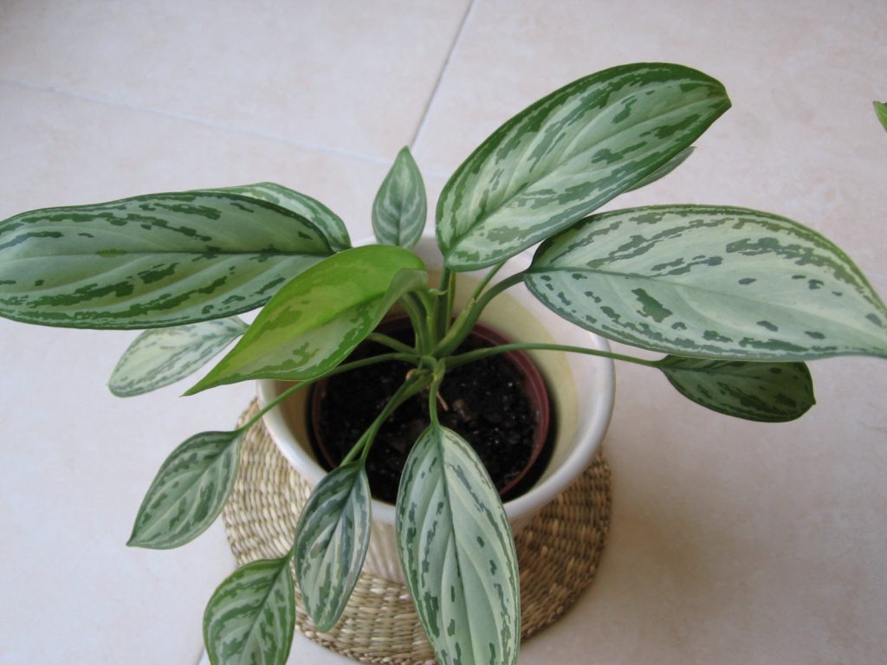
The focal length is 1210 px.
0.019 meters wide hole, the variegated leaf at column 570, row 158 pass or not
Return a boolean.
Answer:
False
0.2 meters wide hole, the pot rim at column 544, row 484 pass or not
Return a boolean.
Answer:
True
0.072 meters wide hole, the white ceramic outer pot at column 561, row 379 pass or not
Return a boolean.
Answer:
False
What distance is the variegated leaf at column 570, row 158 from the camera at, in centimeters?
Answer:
46.3
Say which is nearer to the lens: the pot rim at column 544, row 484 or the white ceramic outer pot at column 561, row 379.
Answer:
pot rim
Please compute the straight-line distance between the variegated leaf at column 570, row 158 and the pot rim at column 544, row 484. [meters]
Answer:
0.142
